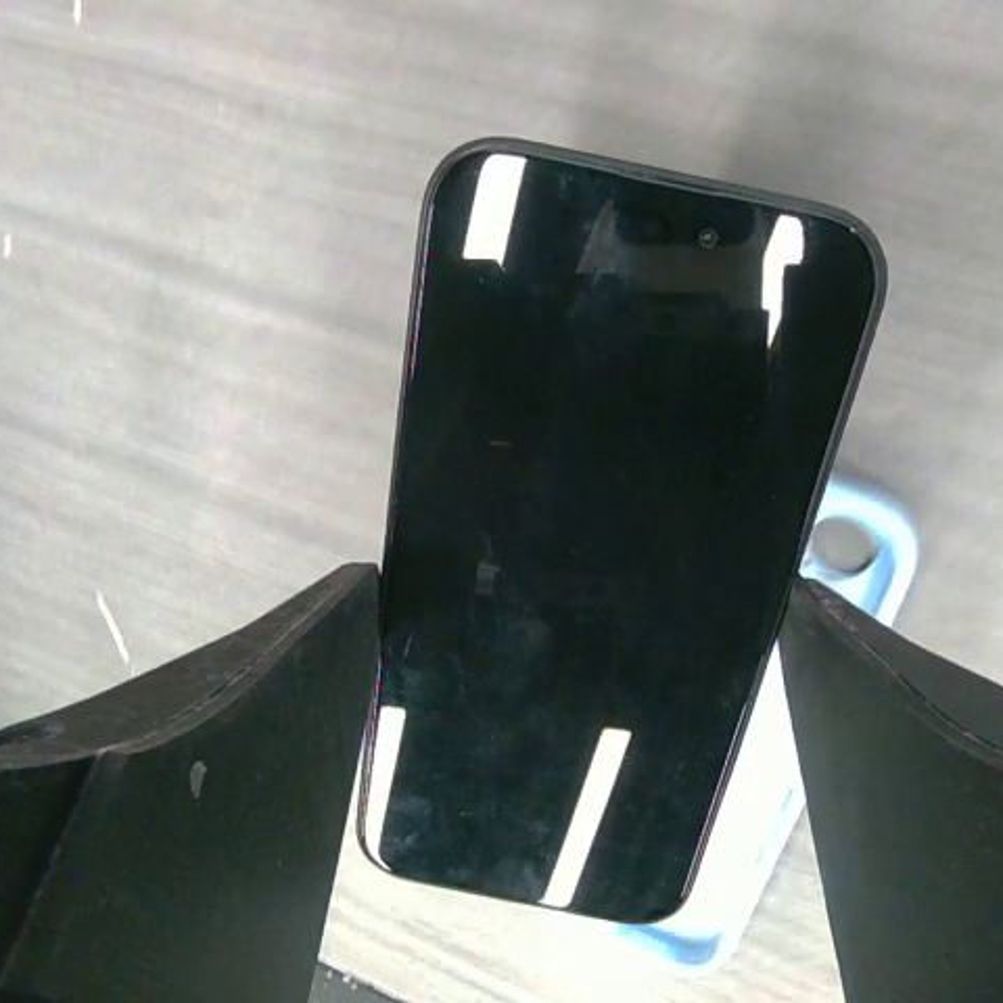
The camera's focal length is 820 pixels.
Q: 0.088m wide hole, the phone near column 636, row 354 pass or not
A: yep
